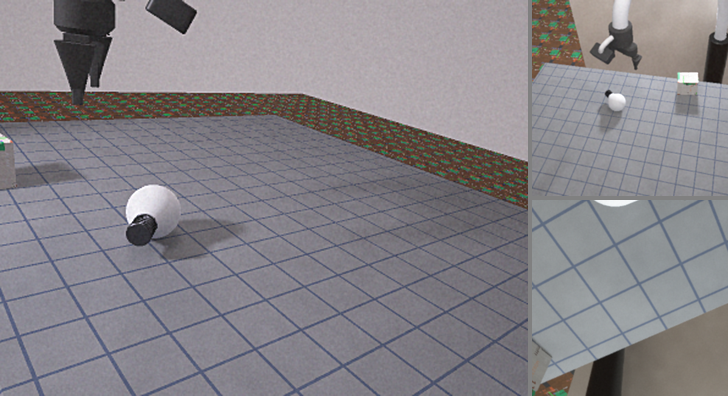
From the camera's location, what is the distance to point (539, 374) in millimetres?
282

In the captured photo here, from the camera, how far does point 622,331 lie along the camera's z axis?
0.945 feet

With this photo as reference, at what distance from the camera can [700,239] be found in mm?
225

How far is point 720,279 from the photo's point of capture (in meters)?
0.25

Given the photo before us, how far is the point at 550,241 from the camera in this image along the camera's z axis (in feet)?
0.77

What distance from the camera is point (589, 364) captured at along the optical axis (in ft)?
3.03

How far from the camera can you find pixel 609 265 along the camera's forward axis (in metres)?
0.24

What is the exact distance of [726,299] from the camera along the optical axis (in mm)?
260
